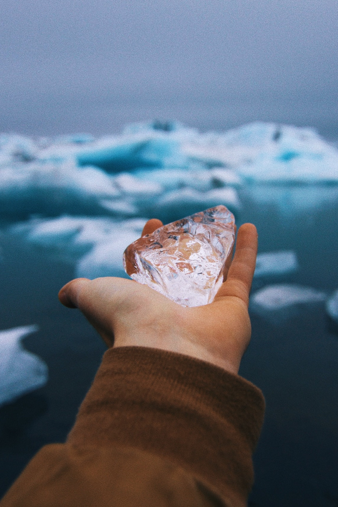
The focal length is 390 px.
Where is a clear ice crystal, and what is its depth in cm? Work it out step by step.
Pixel: (184, 256)
Endpoints: (136, 280), (233, 231)
Apparent span = √((233 − 136)² + (280 − 231)²) = 109 px
Real span ≈ 7.0 cm
Distance from the camera = focal length × real span / apparent span = 390 × 7.0 / 109 = 25.0 cm
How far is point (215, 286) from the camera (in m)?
0.236
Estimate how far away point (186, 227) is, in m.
0.271
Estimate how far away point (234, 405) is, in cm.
14.8
